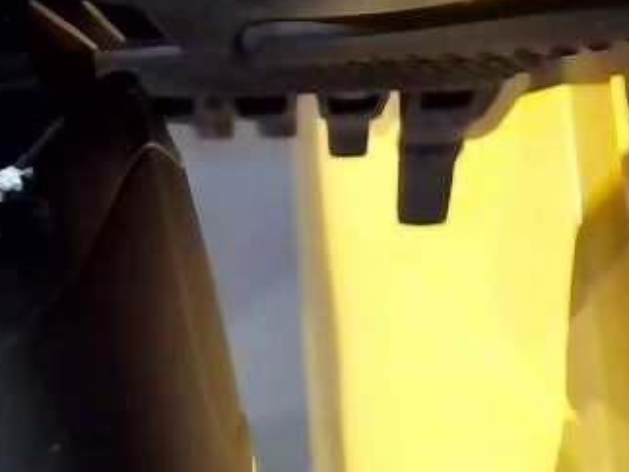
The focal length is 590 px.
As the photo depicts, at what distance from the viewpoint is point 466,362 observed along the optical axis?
141mm

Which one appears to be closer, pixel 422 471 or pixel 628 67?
pixel 628 67

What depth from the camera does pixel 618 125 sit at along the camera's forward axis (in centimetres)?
10.2

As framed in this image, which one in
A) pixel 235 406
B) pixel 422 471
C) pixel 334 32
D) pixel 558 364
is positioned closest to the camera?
pixel 334 32

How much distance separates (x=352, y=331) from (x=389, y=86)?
0.405 ft

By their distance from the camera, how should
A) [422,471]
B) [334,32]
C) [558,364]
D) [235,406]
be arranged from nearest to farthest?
[334,32] → [235,406] → [558,364] → [422,471]

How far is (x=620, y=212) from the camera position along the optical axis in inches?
4.10

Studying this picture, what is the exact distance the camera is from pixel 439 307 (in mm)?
149

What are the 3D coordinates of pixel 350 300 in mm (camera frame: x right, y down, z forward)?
(10, 19, 177)

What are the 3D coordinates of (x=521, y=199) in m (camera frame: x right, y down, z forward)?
(0.040, -0.007, 0.120)

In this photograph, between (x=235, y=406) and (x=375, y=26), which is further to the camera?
(x=235, y=406)

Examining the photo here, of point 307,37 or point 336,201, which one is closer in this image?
point 307,37

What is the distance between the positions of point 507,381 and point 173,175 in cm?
9.3

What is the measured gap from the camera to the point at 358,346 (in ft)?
0.588

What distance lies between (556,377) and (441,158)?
0.049 m

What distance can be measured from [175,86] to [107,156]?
0.010m

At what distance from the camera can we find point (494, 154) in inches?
4.84

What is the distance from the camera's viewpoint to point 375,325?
6.72 inches

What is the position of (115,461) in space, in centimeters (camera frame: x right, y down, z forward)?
(-2.0, 2.2, 5.8)

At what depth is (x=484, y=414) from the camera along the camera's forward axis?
138 mm

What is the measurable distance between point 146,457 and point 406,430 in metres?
0.117

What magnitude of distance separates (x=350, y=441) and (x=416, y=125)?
12.8cm

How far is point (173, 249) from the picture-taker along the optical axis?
6.5cm
